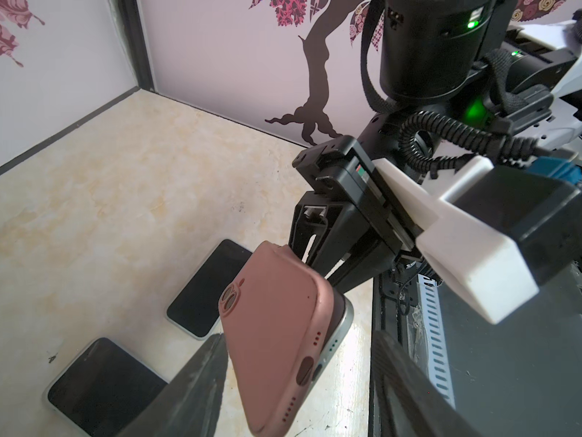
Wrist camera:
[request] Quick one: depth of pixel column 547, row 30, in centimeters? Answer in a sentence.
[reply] From the lens, pixel column 547, row 30 is about 19.4 cm away.
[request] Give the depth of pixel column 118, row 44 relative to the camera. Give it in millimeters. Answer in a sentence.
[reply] Along the camera's viewing axis, pixel column 118, row 44 is 640 mm out.
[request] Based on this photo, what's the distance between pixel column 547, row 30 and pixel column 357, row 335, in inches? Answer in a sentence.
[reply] Measured in 3D, the distance from pixel column 547, row 30 to pixel column 357, row 335 is 15.8 in.
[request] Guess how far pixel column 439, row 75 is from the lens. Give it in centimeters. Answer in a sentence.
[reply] Pixel column 439, row 75 has a depth from the camera of 14.0 cm.
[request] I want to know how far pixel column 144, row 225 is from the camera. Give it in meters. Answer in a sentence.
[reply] Pixel column 144, row 225 appears at a camera distance of 0.444 m.
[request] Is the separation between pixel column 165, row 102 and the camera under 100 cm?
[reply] yes
